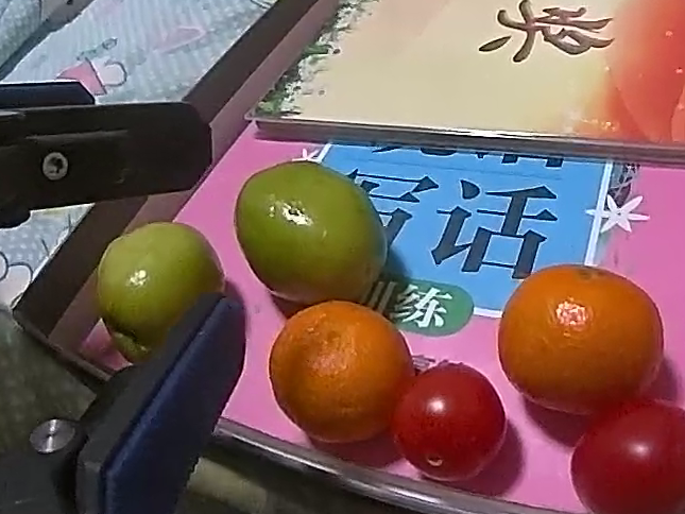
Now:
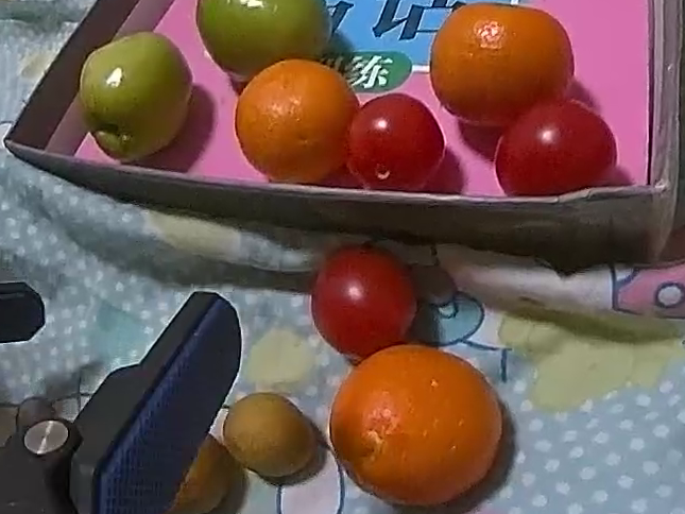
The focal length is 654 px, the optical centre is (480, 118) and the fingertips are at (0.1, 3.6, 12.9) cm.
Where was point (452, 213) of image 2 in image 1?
out of view
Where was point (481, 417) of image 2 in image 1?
out of view
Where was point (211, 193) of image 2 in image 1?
[238, 445]
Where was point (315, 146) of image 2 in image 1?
[359, 414]
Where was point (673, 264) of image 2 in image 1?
out of view
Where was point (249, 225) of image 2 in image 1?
[276, 482]
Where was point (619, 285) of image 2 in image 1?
out of view
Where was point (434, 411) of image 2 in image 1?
out of view
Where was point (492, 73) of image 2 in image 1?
[573, 367]
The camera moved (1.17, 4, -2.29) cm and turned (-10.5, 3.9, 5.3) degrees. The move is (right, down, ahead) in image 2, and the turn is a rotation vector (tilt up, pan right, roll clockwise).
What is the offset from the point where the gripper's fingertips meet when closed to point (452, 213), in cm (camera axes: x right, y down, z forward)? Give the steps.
In image 1: out of view, so can't triangulate
Depth ≈ 15.3 cm
Right of the camera = (x - centre x) * depth / focal length = (452 - 480) * 15.3 / 654 = -0.7 cm
Down from the camera = (y - centre y) * depth / focal length = (213 - 118) * 15.3 / 654 = 2.2 cm
From the fingertips = (right, down, depth) - fingertips = (-0.7, 2.2, 15.3) - (0.1, 3.6, 12.9) = (-0.8, -1.4, 2.4) cm
Is that point where the fingertips would close? no
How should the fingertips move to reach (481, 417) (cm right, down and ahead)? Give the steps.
In image 1: out of view, so can't triangulate
Depth ≈ 13.8 cm
Right of the camera ≈ 0.0 cm
Down from the camera ≈ 6.8 cm
From the fingertips = (right, down, depth) - fingertips = (0.0, 6.8, 13.8) - (0.1, 3.6, 12.9) = (-0.1, 3.2, 0.9) cm
Is that point where the fingertips would close? no
